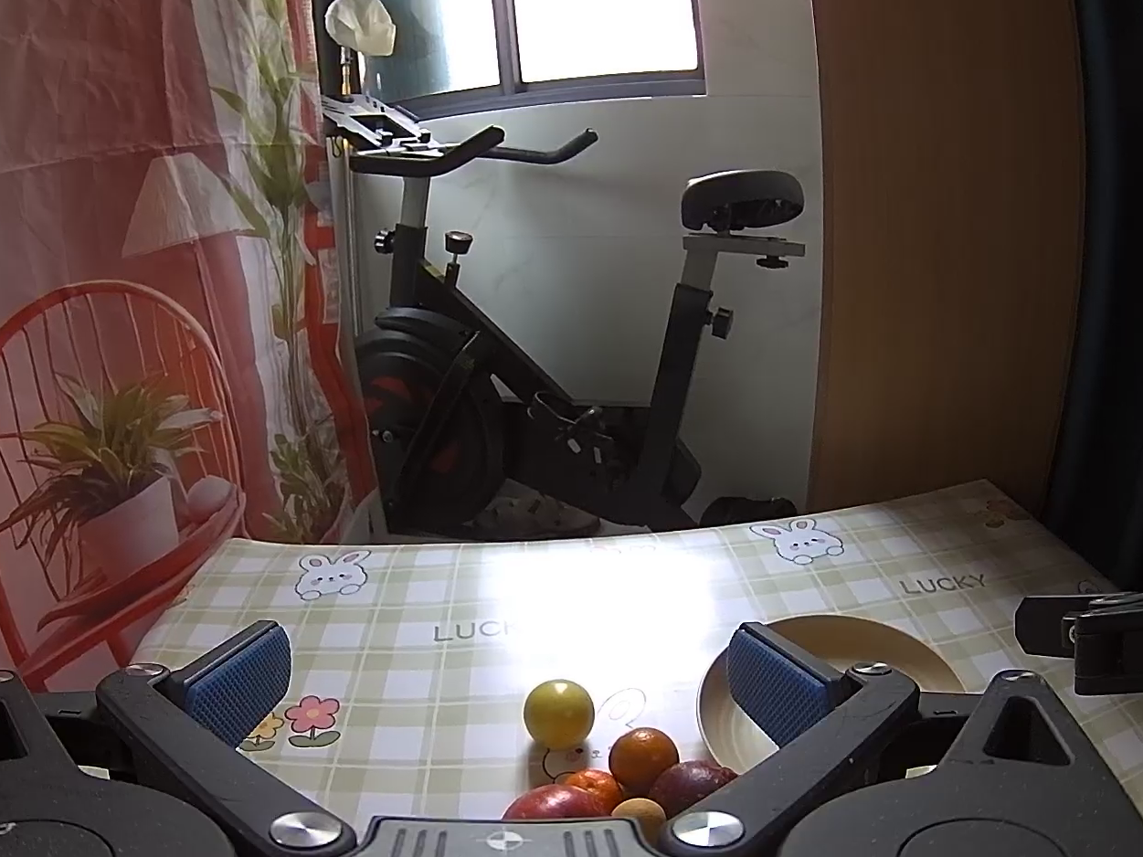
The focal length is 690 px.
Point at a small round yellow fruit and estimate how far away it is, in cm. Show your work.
Position in the image: (557, 705)
Edge pixels: (523, 714), (594, 714)
Apparent size = 594 - 523 = 71 px
Actual size ≈ 4.5 cm
Distance = focal length × actual size / apparent size = 690 × 4.5 / 71 = 43.7 cm
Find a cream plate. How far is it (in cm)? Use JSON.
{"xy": [735, 743], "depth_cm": 39.6}
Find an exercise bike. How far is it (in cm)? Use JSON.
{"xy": [436, 363], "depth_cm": 136.0}
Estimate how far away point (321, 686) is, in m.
0.494
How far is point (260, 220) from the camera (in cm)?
93.7
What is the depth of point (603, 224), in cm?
139.1
